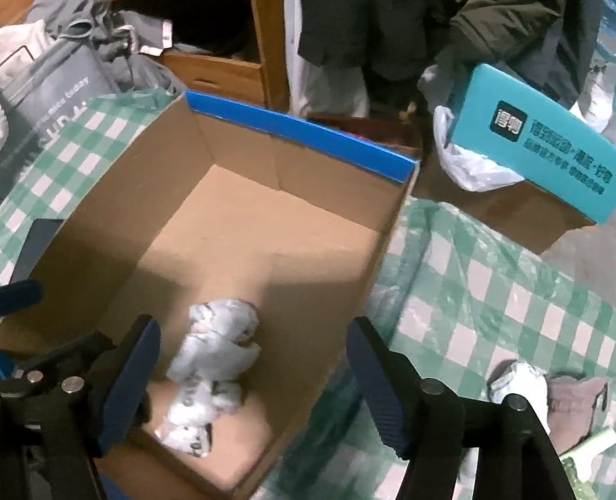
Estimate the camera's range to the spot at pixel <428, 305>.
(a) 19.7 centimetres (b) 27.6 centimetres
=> b
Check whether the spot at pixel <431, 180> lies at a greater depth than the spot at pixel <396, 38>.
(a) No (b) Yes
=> b
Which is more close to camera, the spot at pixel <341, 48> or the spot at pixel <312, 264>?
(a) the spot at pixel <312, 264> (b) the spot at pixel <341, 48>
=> a
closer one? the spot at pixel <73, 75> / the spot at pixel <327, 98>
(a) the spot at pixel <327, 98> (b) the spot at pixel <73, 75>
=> b
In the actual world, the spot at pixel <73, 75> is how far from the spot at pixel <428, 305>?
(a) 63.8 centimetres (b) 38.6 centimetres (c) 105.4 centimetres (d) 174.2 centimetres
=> a
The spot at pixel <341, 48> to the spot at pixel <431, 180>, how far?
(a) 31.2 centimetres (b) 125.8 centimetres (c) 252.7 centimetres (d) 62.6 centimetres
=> a
